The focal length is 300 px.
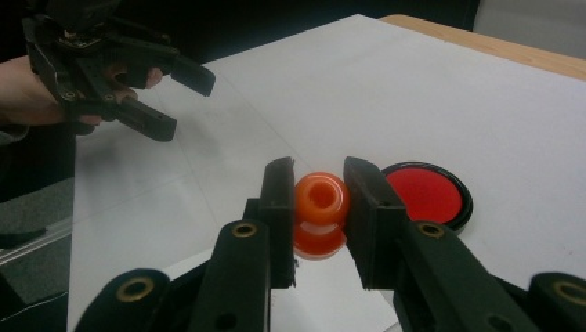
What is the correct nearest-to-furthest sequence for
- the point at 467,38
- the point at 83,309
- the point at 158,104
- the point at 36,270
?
the point at 83,309 < the point at 158,104 < the point at 467,38 < the point at 36,270

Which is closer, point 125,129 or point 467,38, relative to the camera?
point 125,129

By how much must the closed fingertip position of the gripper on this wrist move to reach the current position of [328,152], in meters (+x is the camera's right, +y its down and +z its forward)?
(0.025, -0.018, 0.168)

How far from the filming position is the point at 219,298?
5.0 centimetres

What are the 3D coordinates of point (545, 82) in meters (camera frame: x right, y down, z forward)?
(0.271, -0.089, 0.320)

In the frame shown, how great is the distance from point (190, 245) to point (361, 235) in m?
0.175

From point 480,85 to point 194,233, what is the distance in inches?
13.16

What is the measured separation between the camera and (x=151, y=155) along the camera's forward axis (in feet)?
1.025

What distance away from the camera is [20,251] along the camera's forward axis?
3.543 ft

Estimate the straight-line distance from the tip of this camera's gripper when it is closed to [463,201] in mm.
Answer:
143

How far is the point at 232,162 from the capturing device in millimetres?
287

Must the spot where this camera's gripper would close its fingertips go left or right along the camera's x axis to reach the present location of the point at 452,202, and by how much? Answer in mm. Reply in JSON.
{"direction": "right", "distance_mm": 101}

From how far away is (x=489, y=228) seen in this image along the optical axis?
0.200m

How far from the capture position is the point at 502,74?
0.343m

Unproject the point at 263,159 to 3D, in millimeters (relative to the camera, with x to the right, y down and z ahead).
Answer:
(-28, -5, 285)

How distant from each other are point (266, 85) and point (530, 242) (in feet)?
1.045

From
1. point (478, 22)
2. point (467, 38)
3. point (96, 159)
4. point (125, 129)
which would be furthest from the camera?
point (478, 22)

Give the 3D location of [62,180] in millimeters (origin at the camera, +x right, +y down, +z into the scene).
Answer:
(-957, 62, 1243)

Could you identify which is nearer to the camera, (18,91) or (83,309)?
(83,309)

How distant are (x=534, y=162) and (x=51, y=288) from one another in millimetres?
1265

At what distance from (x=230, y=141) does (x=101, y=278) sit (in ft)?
0.533

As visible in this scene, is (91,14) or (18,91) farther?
(18,91)

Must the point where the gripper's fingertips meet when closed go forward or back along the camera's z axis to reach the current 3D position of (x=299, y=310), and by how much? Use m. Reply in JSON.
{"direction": "forward", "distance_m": 0.065}

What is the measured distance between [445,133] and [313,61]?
0.223 meters

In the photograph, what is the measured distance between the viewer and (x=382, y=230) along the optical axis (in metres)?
0.074

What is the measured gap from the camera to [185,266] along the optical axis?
0.685ft

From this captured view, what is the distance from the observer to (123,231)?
24.0cm
